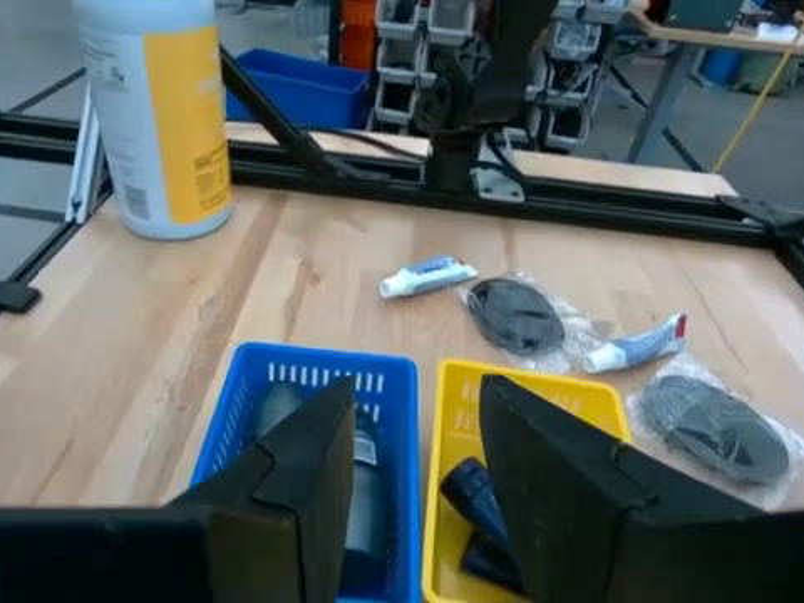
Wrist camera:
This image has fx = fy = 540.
<question>Up or down: which image direction moves the gripper away from the bottle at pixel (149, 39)?</question>
<answer>down</answer>
<question>which way must the blue tray at pixel (268, 362) travel sideways to end up centred in the photo?</question>
<answer>right</answer>
<question>In the image, going from the blue tray at pixel (268, 362) to the bottle, is the direction up or down?</question>
<answer>up</answer>
<question>hey, is the bottle to the right of the gripper right now? Write 1 for yes and 0 for no.</question>
<answer>0</answer>
